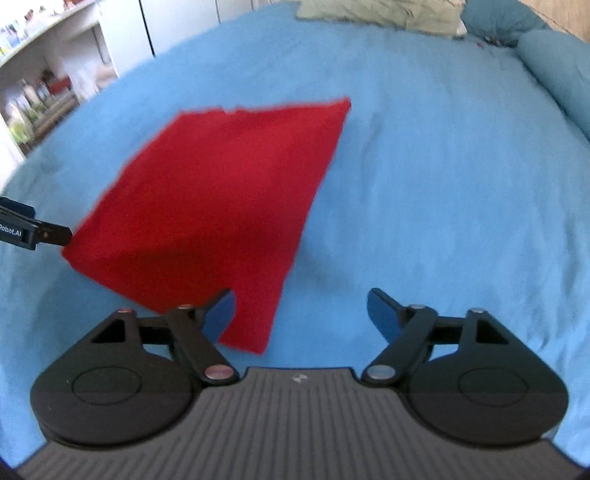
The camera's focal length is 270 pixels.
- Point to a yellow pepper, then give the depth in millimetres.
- I'd need a view that shows the yellow pepper, and this one doesn't.
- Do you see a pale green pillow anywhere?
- yes
